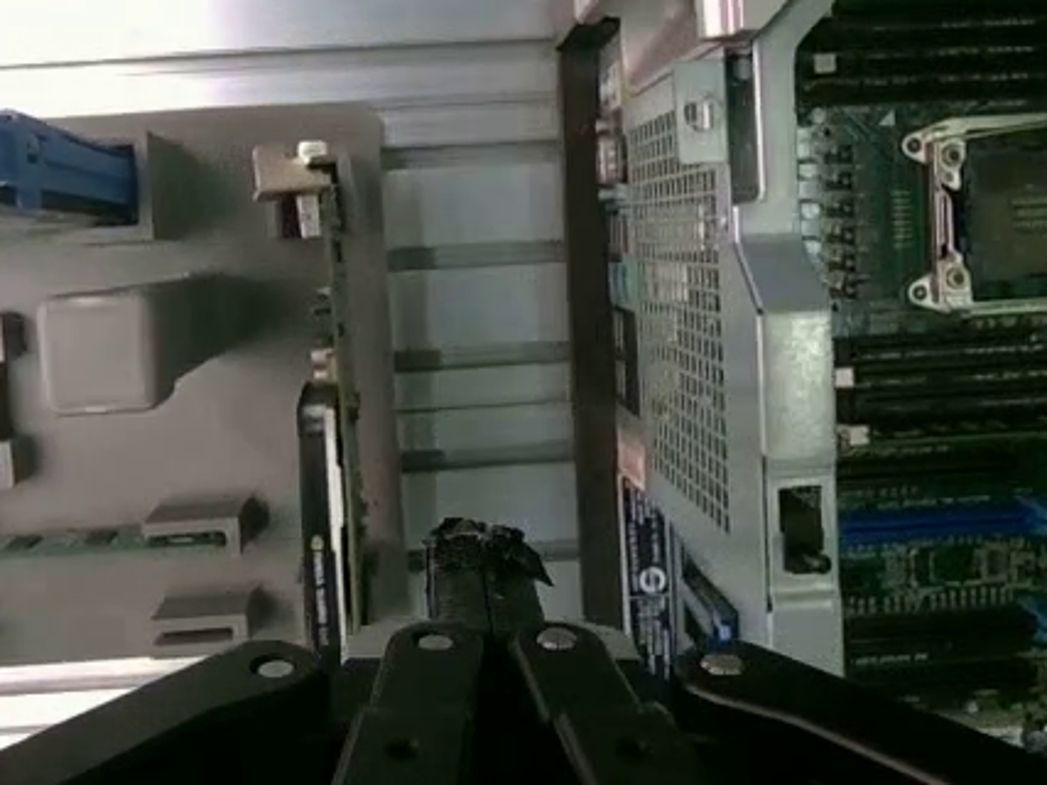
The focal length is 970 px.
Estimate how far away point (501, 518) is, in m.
0.385
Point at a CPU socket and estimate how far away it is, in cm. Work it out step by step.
Location: (1035, 195)
Endpoints: (1029, 116), (1035, 312)
Size in the image = sqrt((1035 - 1029)^2 + (312 - 116)^2) = 196 px
True size: about 7.4 cm
Depth = focal length * true size / size in the image = 970 * 7.4 / 196 = 36.6 cm
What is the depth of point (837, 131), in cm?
36.1
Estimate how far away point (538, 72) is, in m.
0.378
